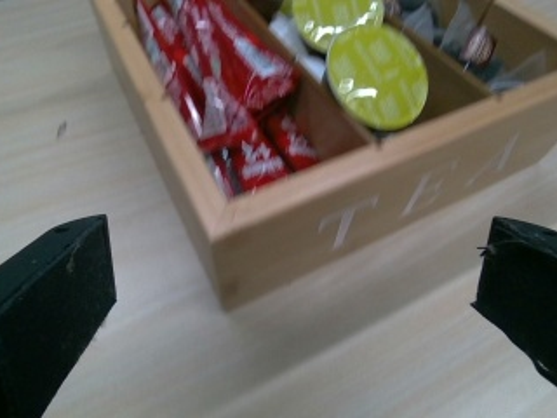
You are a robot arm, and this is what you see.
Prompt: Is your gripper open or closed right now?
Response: It is open.

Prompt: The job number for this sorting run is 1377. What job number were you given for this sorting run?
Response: The job number for this run is 1377.

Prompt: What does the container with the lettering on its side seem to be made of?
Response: Light-coloured wood.

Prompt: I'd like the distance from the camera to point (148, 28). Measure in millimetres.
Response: Close to 194 mm.

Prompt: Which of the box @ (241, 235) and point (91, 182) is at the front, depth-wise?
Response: The box @ (241, 235), I think.

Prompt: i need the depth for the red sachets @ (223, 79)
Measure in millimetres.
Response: Looks like 175 mm.

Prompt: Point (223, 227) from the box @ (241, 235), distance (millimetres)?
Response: They're about 8 mm apart.

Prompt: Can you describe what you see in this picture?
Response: A compartmented wooden box marked TEA sits on a pale surface, holding red packets, round green-topped items and other small packets, with black gripper fingers on either side.

